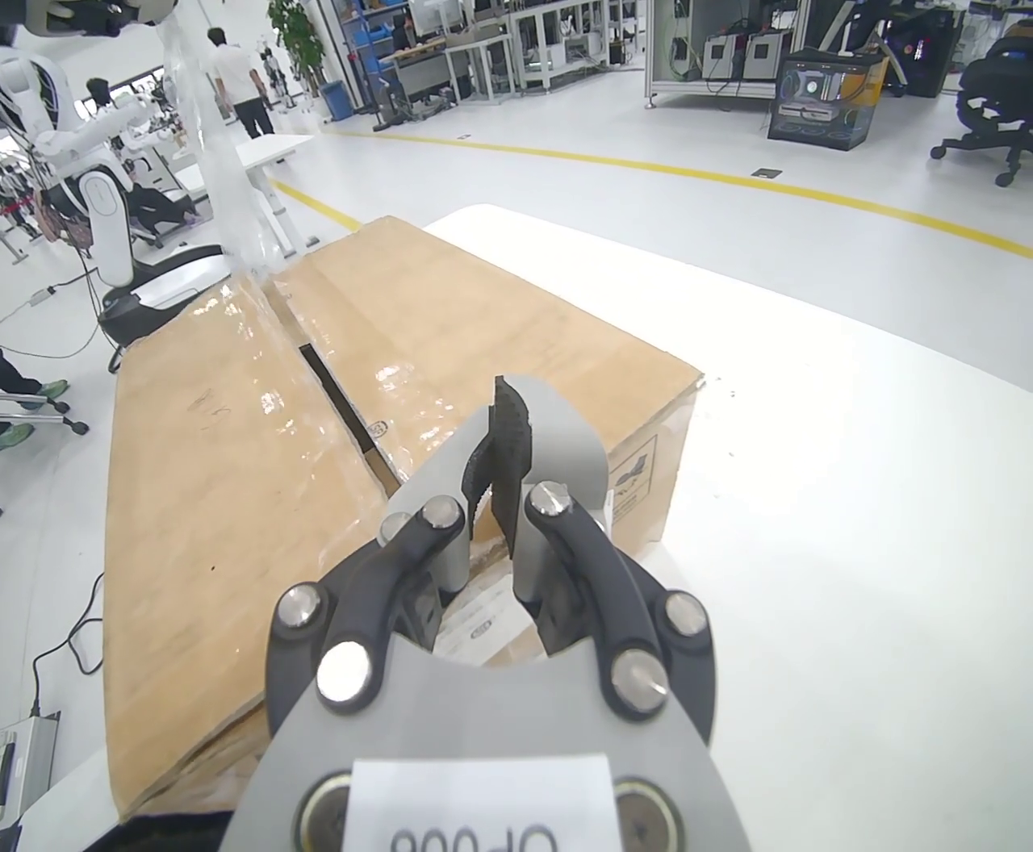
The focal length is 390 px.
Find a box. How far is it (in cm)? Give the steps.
Pixel: (826, 96)
Edges: (820, 144), (834, 54)
Size in pixels = √((834 - 820)² + (144 - 54)²) = 91 px
True size ≈ 45.0 cm
Distance = focal length × true size / size in pixels = 390 × 45.0 / 91 = 192.9 cm
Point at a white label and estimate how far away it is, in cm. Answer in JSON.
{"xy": [533, 803], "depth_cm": 4.8}
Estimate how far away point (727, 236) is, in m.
1.57
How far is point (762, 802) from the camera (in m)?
0.17
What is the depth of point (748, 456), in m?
0.29
